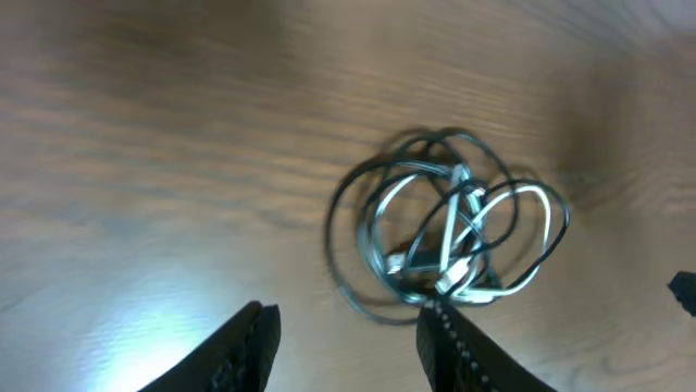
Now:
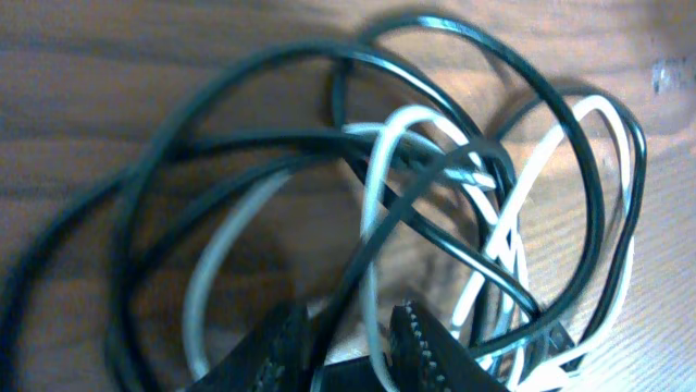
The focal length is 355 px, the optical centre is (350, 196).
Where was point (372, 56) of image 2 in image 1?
[441, 143]
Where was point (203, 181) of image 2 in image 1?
[386, 177]
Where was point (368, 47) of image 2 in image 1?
[440, 140]
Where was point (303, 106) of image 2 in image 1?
[417, 158]
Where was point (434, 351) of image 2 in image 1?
on the gripper
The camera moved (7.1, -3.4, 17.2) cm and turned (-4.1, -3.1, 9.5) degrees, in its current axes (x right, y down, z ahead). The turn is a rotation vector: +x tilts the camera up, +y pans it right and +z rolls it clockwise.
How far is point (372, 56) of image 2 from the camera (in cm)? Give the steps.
Same point in image 1: (441, 143)
Lens distortion: small
Corrected for the turn = (441, 143) rotated by (4.1, 3.1, -9.5) degrees = (451, 99)
Parallax in x = 451 - 372 = 79 px
Pixels from centre = 451 - 350 = 101 px
Depth = (focal length × move right - pixels from centre × move ahead) / parallax = (355 × 7.1 - 101 × 17.2) / 79 = (2520.5 - 1737.2) / 79 = 783.3 / 79 = 9.9 cm
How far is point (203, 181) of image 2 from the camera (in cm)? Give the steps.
Same point in image 1: (386, 177)
Lens distortion: small
Corrected for the turn = (386, 177) rotated by (4.1, 3.1, -9.5) degrees = (400, 144)
Parallax in x = 400 - 203 = 197 px
Pixels from centre = 400 - 350 = 50 px
Depth = (focal length × move right - pixels from centre × move ahead) / parallax = (355 × 7.1 - 50 × 17.2) / 197 = (2520.5 - 860) / 197 = 1660.5 / 197 = 8.4 cm
